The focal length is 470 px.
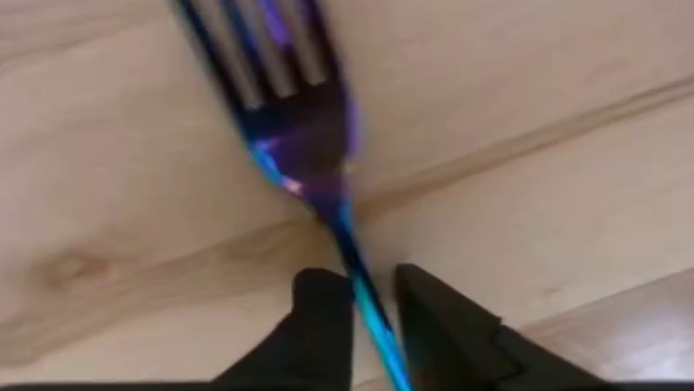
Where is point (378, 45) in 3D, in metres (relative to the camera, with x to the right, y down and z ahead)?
(0.006, -0.030, 0.095)

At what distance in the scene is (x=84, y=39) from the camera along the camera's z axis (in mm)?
88

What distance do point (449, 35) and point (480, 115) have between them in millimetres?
18

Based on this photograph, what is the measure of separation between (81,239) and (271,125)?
51 mm

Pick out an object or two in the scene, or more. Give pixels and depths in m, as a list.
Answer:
- blue-purple iridescent fork (297, 102): 0.089 m

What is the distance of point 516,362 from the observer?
0.205 ft

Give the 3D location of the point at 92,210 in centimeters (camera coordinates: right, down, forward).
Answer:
(-5.5, 0.3, 9.8)

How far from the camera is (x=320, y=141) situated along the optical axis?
3.55 inches

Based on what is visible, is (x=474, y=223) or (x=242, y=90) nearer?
(x=242, y=90)

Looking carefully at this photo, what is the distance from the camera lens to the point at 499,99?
102 millimetres

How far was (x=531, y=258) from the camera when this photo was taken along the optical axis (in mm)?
116

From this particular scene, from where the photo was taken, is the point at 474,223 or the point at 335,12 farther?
the point at 474,223

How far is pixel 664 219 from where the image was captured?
0.386 feet

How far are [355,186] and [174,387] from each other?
0.231 feet

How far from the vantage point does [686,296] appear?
127 millimetres

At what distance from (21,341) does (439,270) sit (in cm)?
10.1

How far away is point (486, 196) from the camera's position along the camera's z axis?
109mm
